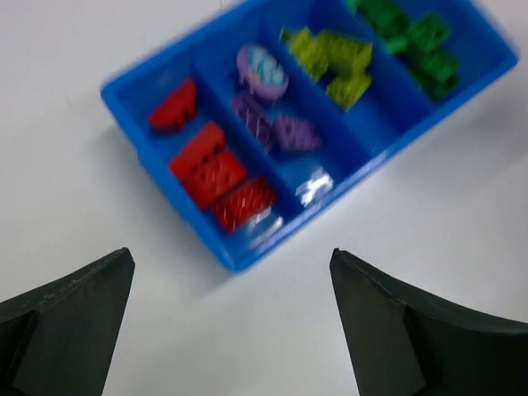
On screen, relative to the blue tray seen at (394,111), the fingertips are lower.
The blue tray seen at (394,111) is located 32 cm from the end effector's fingertips.
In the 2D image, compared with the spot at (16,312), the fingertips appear higher.
